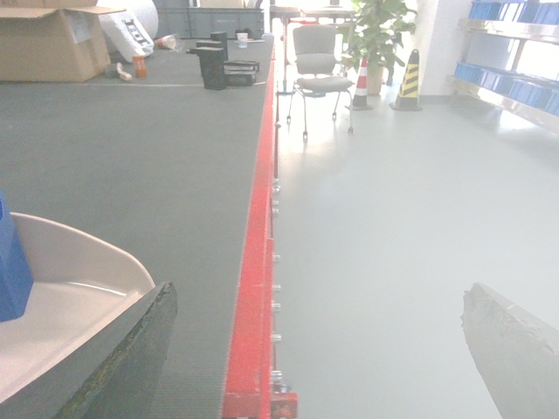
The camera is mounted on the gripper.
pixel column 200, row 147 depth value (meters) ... 0.81
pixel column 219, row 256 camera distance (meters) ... 0.46
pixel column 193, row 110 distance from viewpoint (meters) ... 1.05
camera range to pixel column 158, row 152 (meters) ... 0.79
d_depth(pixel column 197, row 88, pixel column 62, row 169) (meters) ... 0.59
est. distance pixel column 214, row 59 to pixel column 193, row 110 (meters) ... 0.30
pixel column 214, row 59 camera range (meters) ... 1.23
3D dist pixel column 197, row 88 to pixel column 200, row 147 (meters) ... 0.59
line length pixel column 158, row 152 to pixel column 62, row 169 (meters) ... 0.19
